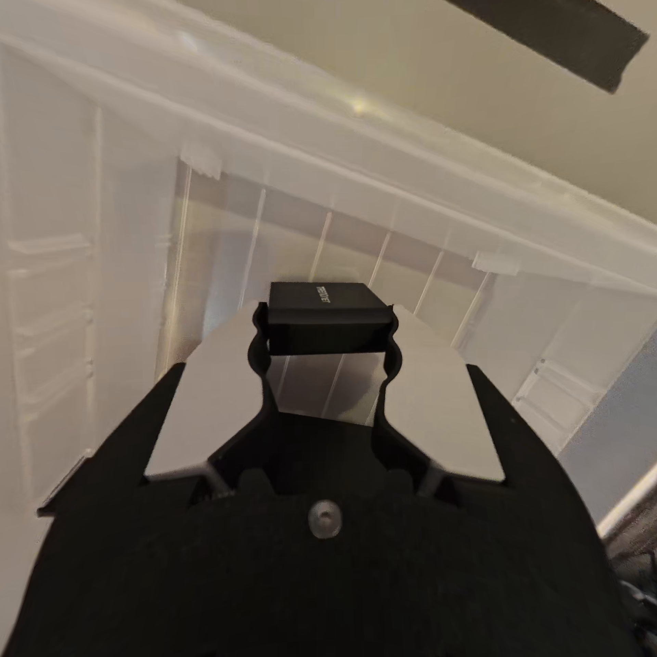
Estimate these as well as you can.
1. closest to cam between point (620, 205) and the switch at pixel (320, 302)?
The switch at pixel (320, 302)
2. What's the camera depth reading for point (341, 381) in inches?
Approx. 7.4 in
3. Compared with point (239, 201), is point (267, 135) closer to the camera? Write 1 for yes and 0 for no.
1
